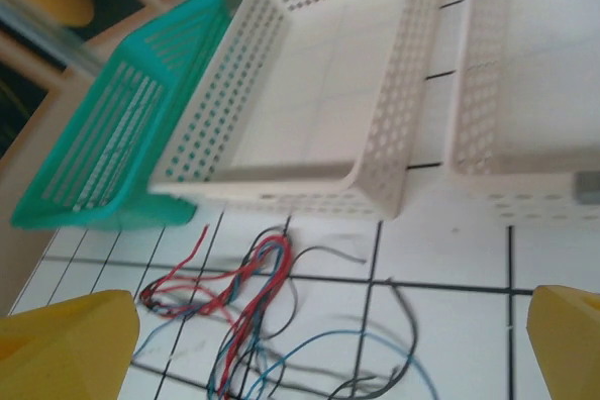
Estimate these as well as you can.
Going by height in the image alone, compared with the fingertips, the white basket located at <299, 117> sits higher.
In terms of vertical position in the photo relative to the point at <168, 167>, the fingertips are further down.
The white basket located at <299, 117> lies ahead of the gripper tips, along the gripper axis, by 365 mm.
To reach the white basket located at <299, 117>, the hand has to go left.
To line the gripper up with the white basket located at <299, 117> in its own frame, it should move 30 mm to the left and 87 mm down.
